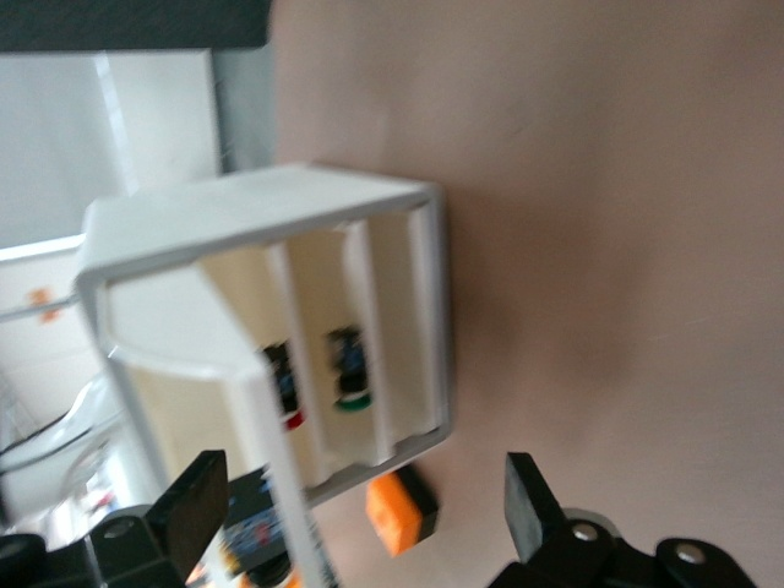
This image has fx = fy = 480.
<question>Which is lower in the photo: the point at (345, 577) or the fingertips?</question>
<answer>the point at (345, 577)</answer>
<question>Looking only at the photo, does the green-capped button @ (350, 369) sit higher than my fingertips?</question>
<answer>yes</answer>
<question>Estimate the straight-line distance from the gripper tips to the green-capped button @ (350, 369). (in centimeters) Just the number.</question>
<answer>28.9</answer>
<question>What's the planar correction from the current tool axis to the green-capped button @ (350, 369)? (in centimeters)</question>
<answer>left by 3.3 / down by 2.9</answer>
